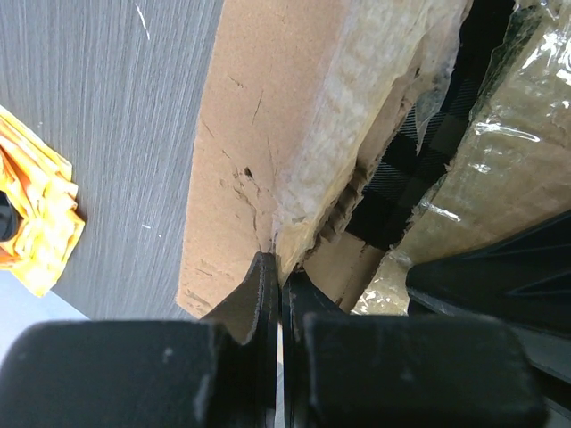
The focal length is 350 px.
Relative to the camera, pixel column 105, row 127 is deeper than pixel column 447, row 381 by 28.1 cm.
Relative to the camera, pixel column 40, row 265 is deeper than pixel column 432, row 299 by 34.6 cm.
Relative to the camera, pixel column 116, row 39 is deeper than pixel column 546, row 308 by 17.9 cm.
The z-distance from the camera to pixel column 187, row 19 is 23.4 cm.
A straight line from pixel column 432, row 299 to pixel column 447, row 381 would be 9.0 cm long.
The Euclidean distance from pixel column 187, row 19 to pixel column 105, row 127 measures 13.4 cm.
The vector from pixel column 116, row 39 to pixel column 546, row 308 has a length of 30.6 cm.
